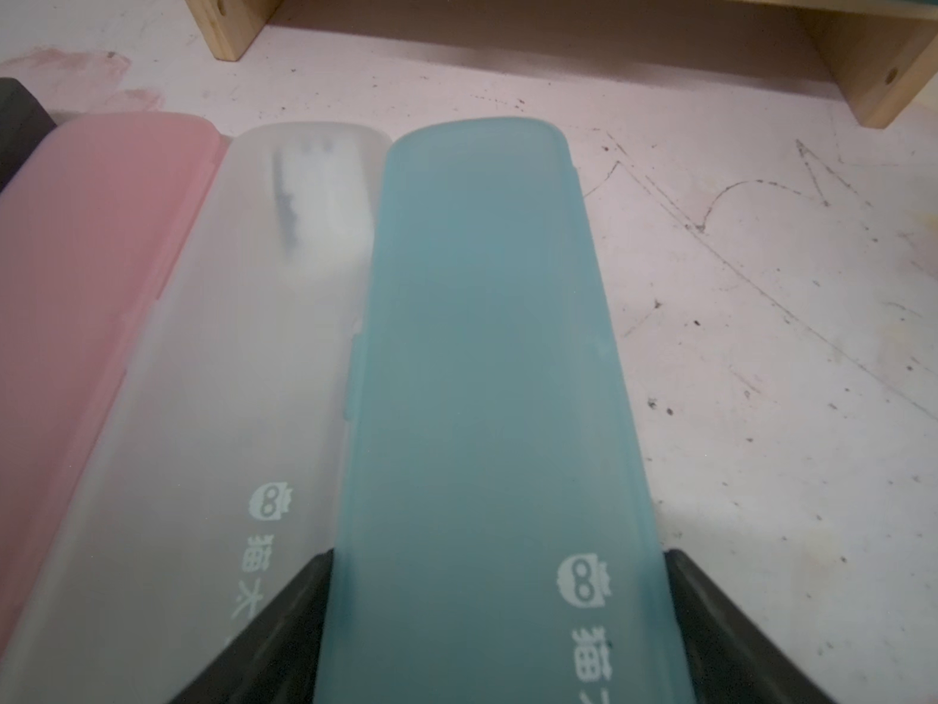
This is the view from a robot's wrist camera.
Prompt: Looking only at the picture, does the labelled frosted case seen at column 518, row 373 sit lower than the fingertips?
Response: no

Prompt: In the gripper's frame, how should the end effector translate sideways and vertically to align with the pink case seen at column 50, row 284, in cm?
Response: left 16.9 and up 4.0

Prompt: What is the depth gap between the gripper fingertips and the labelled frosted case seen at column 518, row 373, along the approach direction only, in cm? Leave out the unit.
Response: 3.4

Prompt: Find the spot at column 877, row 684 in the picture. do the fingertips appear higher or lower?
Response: higher

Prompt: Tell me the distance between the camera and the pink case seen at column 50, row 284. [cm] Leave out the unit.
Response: 15.1

